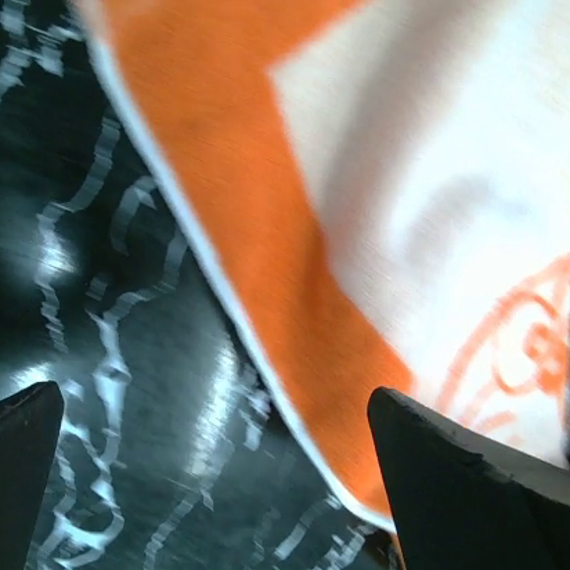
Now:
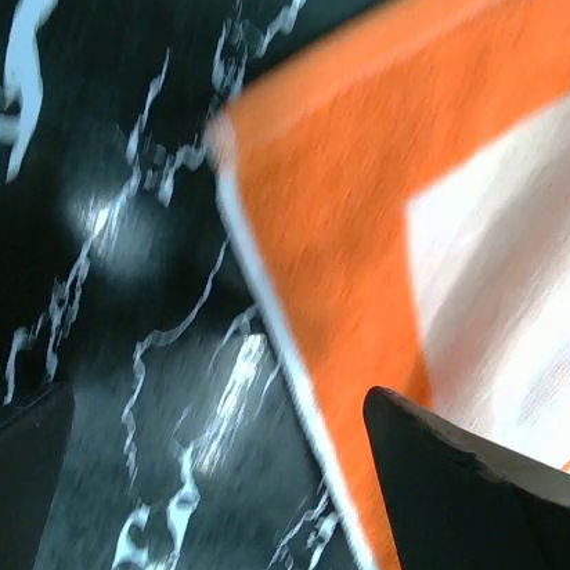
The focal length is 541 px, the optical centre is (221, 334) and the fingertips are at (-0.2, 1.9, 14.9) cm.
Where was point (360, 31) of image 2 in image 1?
out of view
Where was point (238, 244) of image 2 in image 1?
[124, 114]
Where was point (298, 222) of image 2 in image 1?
[175, 93]
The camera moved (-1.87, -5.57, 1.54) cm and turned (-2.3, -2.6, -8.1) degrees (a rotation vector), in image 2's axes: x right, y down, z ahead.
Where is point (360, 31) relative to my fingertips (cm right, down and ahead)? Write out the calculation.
Match in image 1: out of view, so can't triangulate
Depth by eye ≈ 14.7 cm
Right of the camera = (x − centre x) × depth ÷ focal length = (360 − 221) × 14.7 ÷ 541 = 3.8 cm
Down from the camera = (y − centre y) × depth ÷ focal length = (31 − 334) × 14.7 ÷ 541 = -8.2 cm
From the fingertips = (right, down, depth) − fingertips = (3.8, -8.2, 14.7) − (-0.2, 1.9, 14.9) = (4.0, -10.1, -0.2) cm
If I closed now, would that point be between the fingertips? no
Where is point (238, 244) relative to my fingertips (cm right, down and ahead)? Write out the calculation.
Match in image 1: (124, 114)
Lens distortion: small
Without the rotation = (124, 114) rotated by (2.3, 2.6, 8.1) degrees = (181, 80)
Parallax in y = 80 − 244 = -164 px
Pixels from centre = 80 − 334 = -254 px
Depth = (focal length × move down − pixels from centre × move ahead) ÷ parallax = (541 × (-5.57) − (-254) × 1.54) ÷ (-164) = (-3013.37 − (-391.16)) ÷ (-164) = -2622.21 ÷ (-164) = 16.0 cm
Right of the camera = (x − centre x) × depth ÷ focal length = (238 − 221) × 16.0 ÷ 541 = 0.5 cm
Down from the camera = (y − centre y) × depth ÷ focal length = (244 − 334) × 16.0 ÷ 541 = -2.7 cm
From the fingertips = (right, down, depth) − fingertips = (0.5, -2.7, 16.0) − (-0.2, 1.9, 14.9) = (0.7, -4.6, 1.1) cm
If I closed now, would that point be between the fingertips? no
